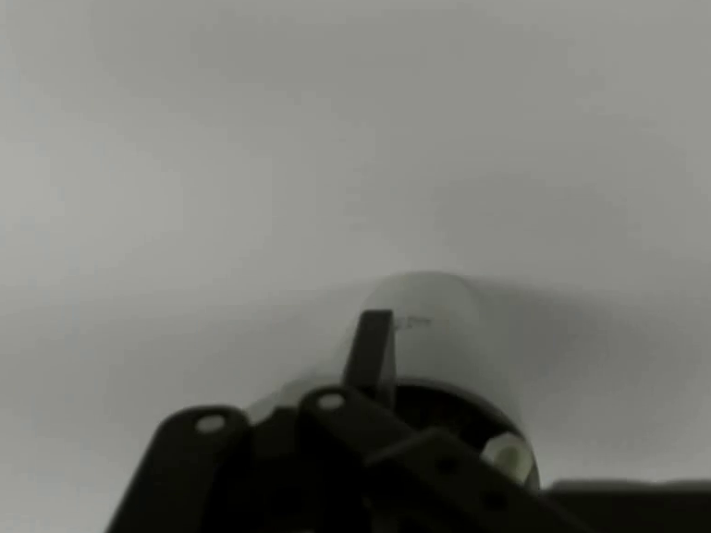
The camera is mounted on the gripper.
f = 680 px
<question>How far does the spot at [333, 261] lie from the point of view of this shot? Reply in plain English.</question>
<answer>Relative to the camera, the spot at [333, 261] sits at a depth of 33.1 centimeters.</answer>
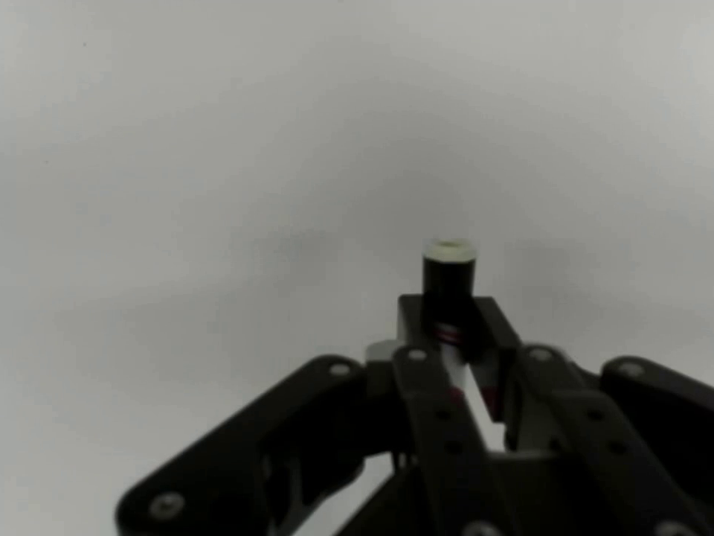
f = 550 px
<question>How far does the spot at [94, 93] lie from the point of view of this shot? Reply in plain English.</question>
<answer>Relative to the camera, the spot at [94, 93] sits at a depth of 21.2 centimeters.</answer>
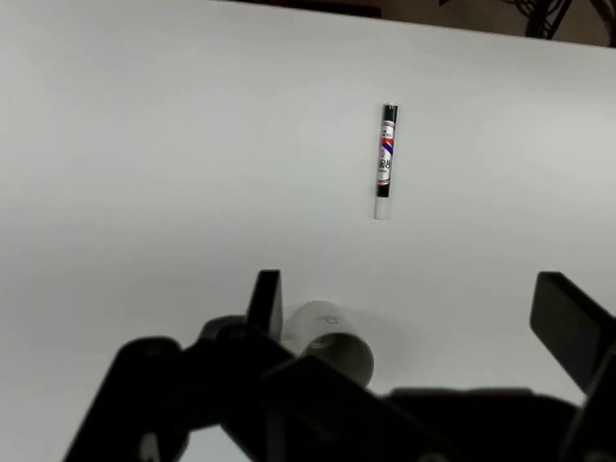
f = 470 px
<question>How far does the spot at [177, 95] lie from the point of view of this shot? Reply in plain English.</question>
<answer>Relative to the camera, the spot at [177, 95] sits at a depth of 55.9 centimeters.</answer>
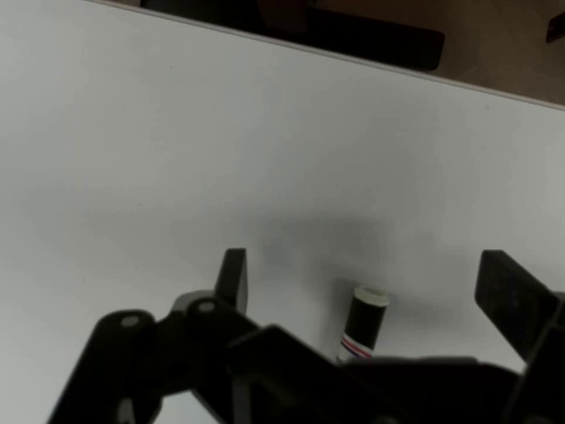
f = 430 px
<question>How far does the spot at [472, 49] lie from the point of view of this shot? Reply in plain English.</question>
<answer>Relative to the camera, the spot at [472, 49] sits at a depth of 88.1 centimeters.</answer>
